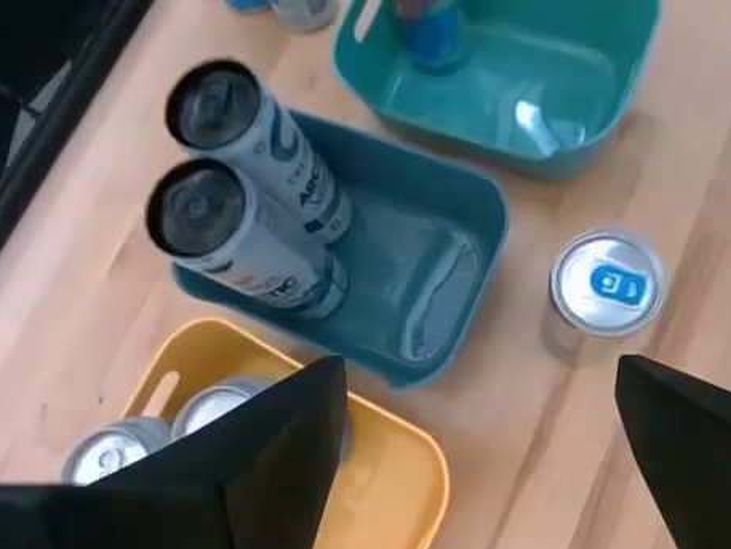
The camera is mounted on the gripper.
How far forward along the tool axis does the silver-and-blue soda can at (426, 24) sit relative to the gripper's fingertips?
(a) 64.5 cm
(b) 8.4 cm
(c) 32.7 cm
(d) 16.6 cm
c
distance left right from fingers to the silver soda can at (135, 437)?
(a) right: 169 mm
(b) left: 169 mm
b
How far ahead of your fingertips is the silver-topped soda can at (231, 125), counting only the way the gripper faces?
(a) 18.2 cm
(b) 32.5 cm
a
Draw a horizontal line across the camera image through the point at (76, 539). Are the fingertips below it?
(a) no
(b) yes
a
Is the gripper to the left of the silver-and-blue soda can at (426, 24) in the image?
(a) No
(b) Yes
a
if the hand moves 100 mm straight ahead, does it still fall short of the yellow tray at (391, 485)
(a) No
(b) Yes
b
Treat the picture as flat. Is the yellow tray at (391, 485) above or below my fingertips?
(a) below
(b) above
a
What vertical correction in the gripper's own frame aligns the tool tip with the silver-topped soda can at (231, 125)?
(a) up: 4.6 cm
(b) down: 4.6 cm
a
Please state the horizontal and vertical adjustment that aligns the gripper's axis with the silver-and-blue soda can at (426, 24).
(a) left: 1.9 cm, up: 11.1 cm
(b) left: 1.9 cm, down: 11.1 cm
a
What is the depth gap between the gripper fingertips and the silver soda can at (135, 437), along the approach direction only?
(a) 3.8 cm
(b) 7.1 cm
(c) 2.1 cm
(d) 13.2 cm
d
